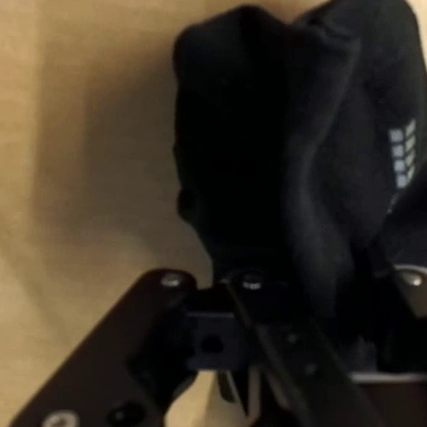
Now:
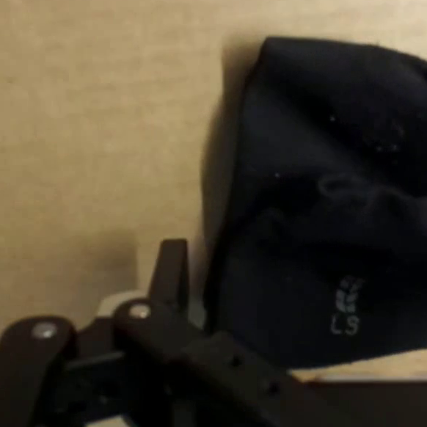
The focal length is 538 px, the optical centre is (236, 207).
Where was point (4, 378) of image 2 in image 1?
on the gripper
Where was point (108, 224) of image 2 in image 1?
hidden
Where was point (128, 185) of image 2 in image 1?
hidden
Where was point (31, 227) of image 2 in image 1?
hidden
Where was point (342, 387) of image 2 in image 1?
on the gripper
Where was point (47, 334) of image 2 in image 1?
on the gripper
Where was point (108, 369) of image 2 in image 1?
on the gripper
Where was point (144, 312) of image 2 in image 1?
on the gripper
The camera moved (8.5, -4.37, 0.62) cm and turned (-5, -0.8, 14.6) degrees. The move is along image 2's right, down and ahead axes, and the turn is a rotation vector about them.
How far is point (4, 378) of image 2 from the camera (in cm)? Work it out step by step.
Same point in image 1: it moves with the camera, so can't triangulate
Depth by eye ≈ 9.4 cm
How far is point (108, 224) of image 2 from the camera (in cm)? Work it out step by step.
Same point in image 1: hidden, so can't triangulate
Depth by eye ≈ 17.2 cm
